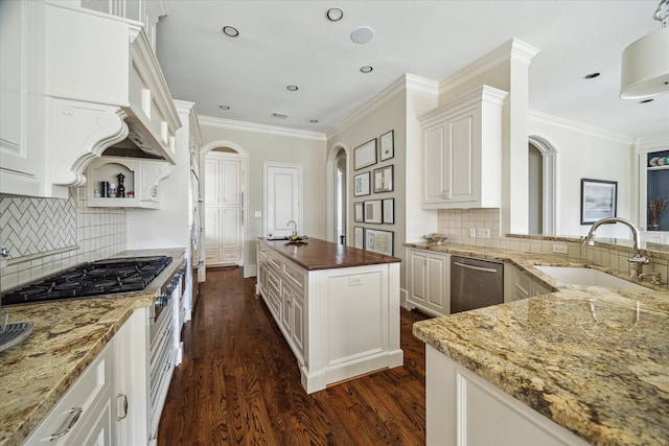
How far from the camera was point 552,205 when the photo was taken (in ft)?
14.4

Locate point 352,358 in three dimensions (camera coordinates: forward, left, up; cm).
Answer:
(195, -14, -101)

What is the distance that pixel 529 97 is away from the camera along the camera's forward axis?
12.9 ft

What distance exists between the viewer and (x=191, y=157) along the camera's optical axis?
307 cm

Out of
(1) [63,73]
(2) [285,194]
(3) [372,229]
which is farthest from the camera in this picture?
(2) [285,194]

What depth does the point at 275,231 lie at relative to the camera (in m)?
5.24

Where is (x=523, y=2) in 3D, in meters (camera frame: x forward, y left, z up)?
(2.14, -1.53, 1.79)

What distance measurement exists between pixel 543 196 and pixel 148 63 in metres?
5.56

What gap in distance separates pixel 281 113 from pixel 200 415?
13.7 ft

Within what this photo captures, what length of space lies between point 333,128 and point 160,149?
12.6ft

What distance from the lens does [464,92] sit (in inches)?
125

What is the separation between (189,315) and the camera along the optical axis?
3.01 meters

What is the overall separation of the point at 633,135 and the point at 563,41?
478 cm

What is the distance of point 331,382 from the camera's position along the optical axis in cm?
188

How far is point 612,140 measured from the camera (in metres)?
5.35

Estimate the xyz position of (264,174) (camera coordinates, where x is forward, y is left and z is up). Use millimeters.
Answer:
(5086, 1338, 926)

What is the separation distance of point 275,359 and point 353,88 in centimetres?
341

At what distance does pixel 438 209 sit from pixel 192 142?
3221 millimetres

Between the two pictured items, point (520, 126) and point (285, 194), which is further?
point (285, 194)

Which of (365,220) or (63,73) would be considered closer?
(63,73)

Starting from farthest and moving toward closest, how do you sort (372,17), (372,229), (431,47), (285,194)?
(285,194) > (372,229) > (431,47) > (372,17)

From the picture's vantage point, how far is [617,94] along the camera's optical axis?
3781 mm
